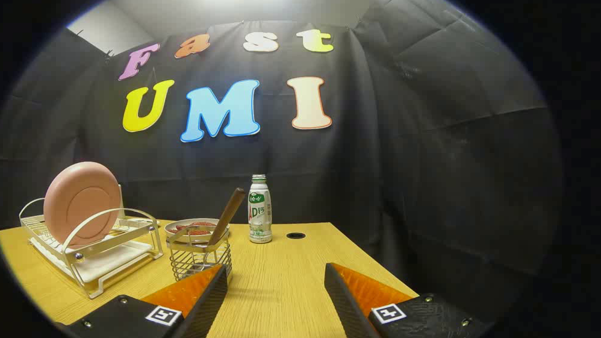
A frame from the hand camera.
**Question:** Identify whichever of pixel 437,155 and the wooden table near 273,308 lies farther from the camera. Format: JSON
**Answer:** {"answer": "pixel 437,155"}

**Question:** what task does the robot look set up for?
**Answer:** probably tidying or arranging dishware

**Question:** Depth of the green label near 261,209 from the viewer (inches)? Format: JSON
**Answer:** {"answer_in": 18.4}

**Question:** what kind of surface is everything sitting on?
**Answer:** light yellowish wood tabletop

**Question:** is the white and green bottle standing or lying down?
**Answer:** standing upright

**Question:** Estimate how far from the lens pixel 417,185 is. Answer in inches. Format: JSON
**Answer:** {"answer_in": 23.0}

